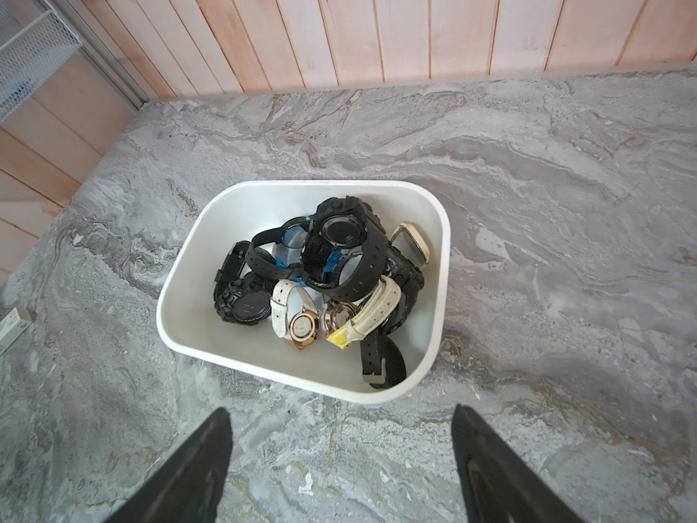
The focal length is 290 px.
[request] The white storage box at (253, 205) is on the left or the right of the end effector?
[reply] Left
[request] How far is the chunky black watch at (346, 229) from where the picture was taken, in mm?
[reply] Around 243 millimeters
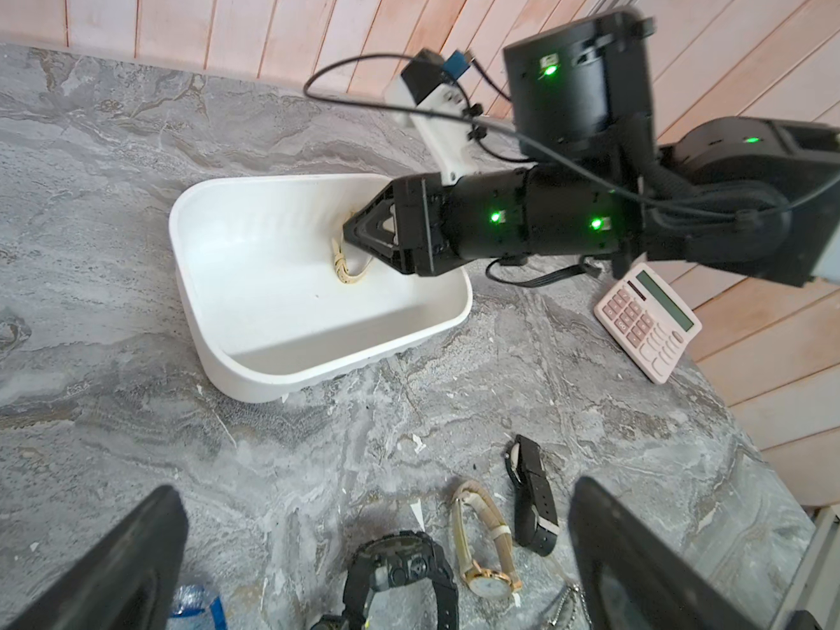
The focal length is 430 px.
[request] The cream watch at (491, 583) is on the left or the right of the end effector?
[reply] Right
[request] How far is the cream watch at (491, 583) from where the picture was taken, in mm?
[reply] Around 295 millimeters
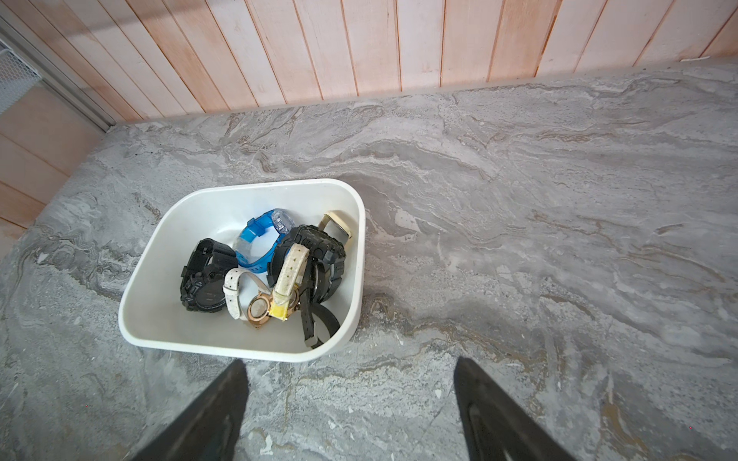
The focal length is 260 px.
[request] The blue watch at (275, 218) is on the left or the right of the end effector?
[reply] Left
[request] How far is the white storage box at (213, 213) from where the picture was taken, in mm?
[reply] Around 334 millimeters
